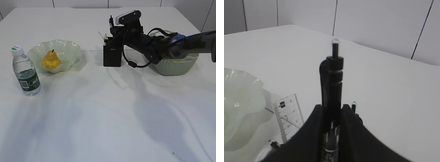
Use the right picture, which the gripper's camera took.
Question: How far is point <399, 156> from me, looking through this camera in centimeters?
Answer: About 6.3 centimetres.

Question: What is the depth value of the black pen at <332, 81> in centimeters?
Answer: 10.1 centimetres.

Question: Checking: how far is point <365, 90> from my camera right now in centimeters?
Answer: 43.7 centimetres, roughly.

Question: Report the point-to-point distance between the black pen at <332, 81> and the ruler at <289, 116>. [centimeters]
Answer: Approximately 7.1 centimetres.

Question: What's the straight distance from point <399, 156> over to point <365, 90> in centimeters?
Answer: 37.9 centimetres or so.

